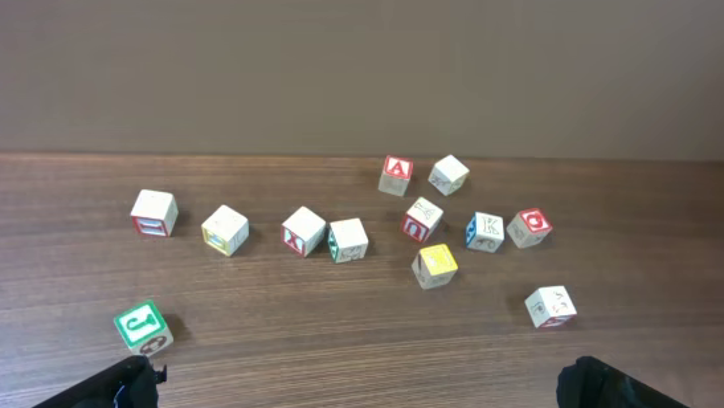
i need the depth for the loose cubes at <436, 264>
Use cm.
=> 40.6 cm or so.
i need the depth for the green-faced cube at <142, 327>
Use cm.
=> 32.7 cm or so.
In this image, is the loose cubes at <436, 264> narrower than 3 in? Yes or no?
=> Yes.
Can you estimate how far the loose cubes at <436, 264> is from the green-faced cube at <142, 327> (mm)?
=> 254 mm or so.
